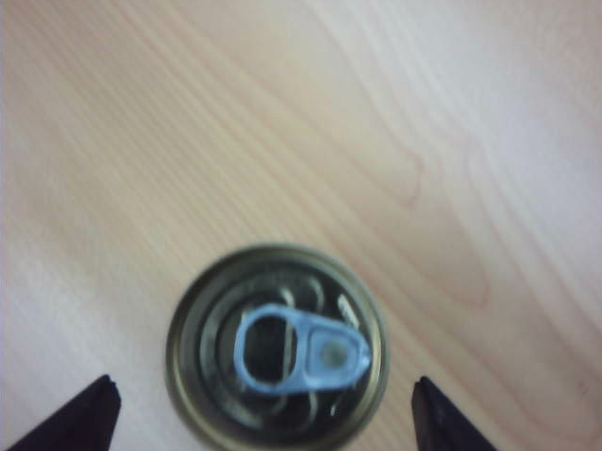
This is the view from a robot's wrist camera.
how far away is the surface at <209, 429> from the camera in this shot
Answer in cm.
Around 17.2 centimeters

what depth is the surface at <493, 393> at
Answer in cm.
Around 17.7 centimeters

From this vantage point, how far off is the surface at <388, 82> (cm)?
Around 19.2 centimeters

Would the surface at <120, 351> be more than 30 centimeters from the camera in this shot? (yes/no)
No

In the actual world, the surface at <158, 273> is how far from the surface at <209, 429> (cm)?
Around 6.7 centimeters

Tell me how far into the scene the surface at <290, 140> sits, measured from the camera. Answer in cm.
Around 19.1 centimeters

